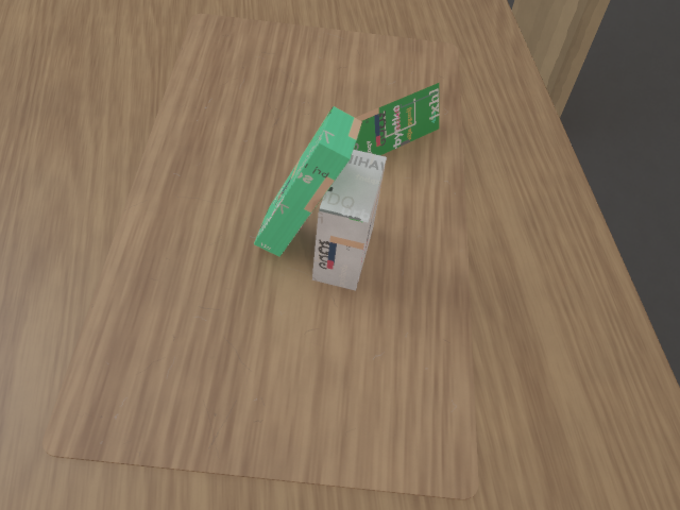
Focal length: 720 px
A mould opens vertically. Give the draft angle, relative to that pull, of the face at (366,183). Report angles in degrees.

90°

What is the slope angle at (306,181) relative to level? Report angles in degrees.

90°

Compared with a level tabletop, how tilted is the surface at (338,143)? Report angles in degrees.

20°

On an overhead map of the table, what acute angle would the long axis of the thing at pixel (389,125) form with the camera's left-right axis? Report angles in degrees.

36°

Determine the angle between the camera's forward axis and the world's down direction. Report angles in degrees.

38°

